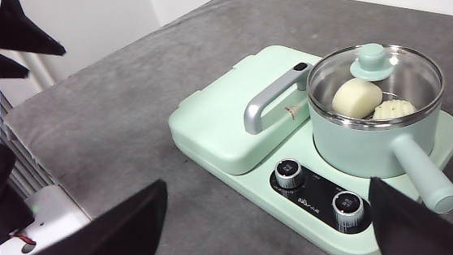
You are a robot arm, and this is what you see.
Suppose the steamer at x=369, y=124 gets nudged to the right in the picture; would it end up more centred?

No.

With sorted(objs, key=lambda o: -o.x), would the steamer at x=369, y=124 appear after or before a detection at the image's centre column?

Before.

